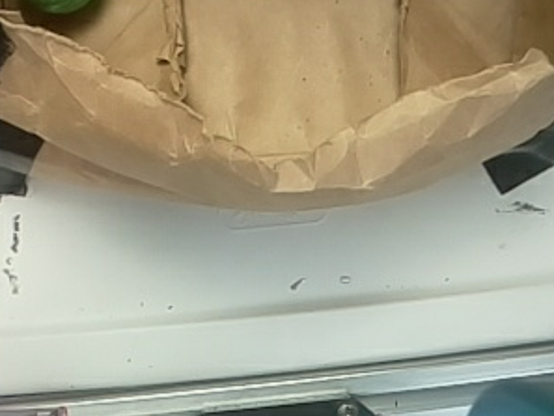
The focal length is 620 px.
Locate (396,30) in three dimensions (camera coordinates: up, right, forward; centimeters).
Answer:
(8.1, 5.5, 28.9)

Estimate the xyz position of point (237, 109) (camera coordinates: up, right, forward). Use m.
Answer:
(0.045, -0.017, 0.282)

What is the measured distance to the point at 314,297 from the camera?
277mm

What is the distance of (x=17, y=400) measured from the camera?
26.3 cm

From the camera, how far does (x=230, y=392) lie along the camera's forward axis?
0.884ft

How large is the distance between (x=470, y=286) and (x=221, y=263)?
4.43 inches

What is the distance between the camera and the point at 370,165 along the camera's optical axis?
0.181 metres

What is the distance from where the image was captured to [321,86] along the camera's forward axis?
28.5 centimetres

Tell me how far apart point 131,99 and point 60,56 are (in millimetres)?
23

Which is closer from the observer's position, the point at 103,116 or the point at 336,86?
the point at 103,116

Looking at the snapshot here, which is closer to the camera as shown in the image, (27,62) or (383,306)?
(27,62)

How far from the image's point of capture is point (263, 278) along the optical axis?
276 mm

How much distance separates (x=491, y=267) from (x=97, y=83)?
0.198 metres

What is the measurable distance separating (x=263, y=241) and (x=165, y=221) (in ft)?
0.149

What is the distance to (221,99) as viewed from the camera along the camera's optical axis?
28.1 cm

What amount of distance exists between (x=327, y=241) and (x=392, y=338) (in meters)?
0.052

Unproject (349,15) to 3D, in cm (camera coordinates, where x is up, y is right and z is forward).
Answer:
(8.9, 3.4, 28.9)

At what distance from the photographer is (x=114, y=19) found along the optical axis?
281 mm

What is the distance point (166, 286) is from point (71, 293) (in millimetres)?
43

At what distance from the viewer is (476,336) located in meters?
0.281
